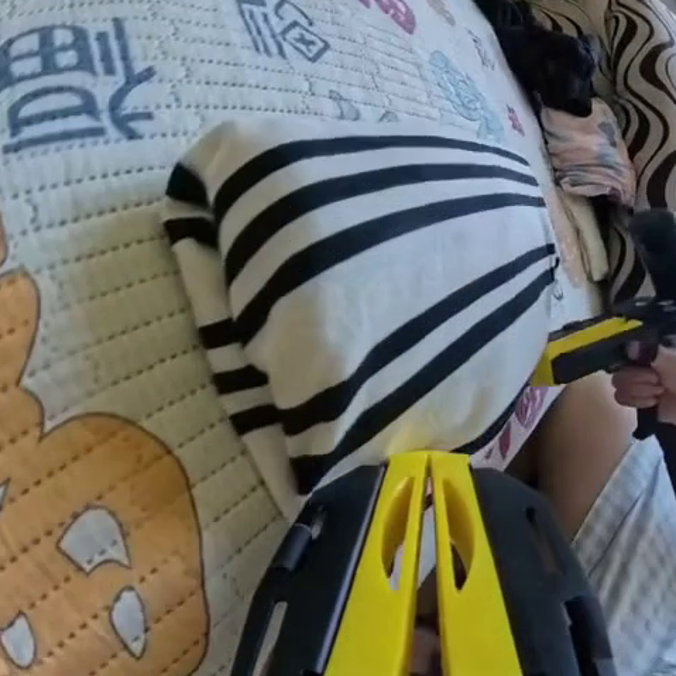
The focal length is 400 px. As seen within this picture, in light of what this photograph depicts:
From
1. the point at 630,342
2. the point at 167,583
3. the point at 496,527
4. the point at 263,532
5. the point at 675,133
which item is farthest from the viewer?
the point at 675,133

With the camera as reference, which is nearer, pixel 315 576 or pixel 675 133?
pixel 315 576

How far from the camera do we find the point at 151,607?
4.15 inches

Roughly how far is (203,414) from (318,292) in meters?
0.069

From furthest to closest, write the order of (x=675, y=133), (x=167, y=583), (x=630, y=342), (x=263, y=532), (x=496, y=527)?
1. (x=675, y=133)
2. (x=630, y=342)
3. (x=263, y=532)
4. (x=167, y=583)
5. (x=496, y=527)

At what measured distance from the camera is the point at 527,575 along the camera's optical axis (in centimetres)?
6.4

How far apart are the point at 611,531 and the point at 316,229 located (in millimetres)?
417

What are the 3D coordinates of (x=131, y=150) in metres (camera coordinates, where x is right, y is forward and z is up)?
(-0.084, 0.146, 0.078)

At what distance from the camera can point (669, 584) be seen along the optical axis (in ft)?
0.808

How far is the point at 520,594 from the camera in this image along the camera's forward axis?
0.060 meters

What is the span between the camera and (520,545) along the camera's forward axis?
2.82 inches

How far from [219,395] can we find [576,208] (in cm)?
77.7

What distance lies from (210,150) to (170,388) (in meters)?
0.082

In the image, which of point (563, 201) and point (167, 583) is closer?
point (167, 583)

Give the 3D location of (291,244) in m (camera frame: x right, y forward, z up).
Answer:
(-0.013, 0.113, 0.026)

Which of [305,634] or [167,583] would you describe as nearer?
[305,634]

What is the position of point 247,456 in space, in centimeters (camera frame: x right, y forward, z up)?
(-3.7, 15.1, -4.4)

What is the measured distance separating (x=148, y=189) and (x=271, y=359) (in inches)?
3.61

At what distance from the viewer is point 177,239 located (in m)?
0.142

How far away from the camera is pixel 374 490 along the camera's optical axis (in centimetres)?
9.9

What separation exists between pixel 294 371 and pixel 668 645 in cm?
38.8

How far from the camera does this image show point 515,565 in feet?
0.220

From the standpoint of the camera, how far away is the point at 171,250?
151mm
